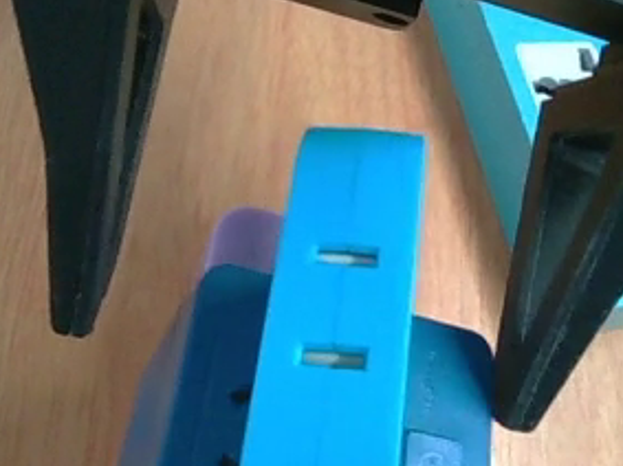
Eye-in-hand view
Query: the spot at <86, 354> further from lens than the spot at <227, 152>
Format: JSON
Result: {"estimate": false}
Query: How far is the spot at <1, 346> from the spot at <613, 104> (cm)? Format: JSON
Result: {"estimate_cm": 16.3}
Query: What's the range from the camera to the spot at <1, 346> (cm)? Format: JSON
Result: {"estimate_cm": 23.1}
Query: Tell me the distance from the viewpoint to the spot at <430, 304>. In cm, please. Format: JSON
Result: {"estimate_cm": 26.8}
Query: Estimate how far from the lens the spot at <613, 104> is. In cm, please. Format: JSON
Result: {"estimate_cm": 15.1}
Query: I need to know if the spot at <302, 231> is closer than 6 cm to the camera. Format: JSON
Result: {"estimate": false}
